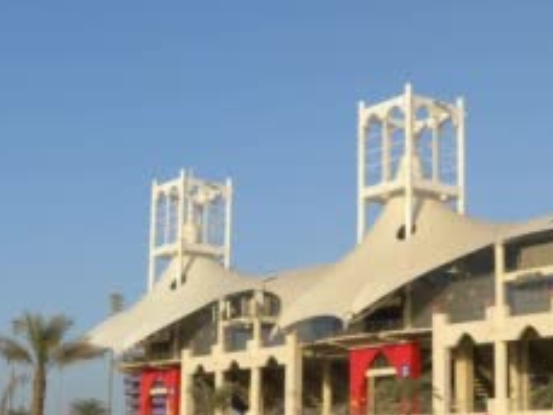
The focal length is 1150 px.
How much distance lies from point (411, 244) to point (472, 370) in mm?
9944

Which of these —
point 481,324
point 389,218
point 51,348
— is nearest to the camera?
point 51,348

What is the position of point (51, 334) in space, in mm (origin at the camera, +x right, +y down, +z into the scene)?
(-9567, 5433, 49546)

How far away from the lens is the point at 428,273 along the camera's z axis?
226ft

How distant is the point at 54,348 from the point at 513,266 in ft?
88.8

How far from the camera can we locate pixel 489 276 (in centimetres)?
6684

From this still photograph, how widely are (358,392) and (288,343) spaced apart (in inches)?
290

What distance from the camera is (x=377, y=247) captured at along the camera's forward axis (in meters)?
74.8

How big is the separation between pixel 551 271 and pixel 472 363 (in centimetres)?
764

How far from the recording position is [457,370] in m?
63.9

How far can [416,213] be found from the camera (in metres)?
75.9

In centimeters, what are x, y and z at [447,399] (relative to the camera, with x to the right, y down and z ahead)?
(931, 1042, 6172)

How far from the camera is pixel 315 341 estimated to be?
243ft

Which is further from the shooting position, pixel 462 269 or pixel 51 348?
pixel 462 269

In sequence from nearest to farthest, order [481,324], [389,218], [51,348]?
[51,348] < [481,324] < [389,218]

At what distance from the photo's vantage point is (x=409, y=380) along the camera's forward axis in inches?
2442

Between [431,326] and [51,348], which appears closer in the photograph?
[51,348]

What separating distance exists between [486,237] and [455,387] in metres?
8.67

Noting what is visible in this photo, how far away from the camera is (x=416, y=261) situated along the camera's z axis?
67.5 metres

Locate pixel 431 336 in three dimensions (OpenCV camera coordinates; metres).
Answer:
(8.94, 7.47, 65.89)

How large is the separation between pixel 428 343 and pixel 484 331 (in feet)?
24.4

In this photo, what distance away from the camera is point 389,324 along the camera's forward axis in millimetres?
69763
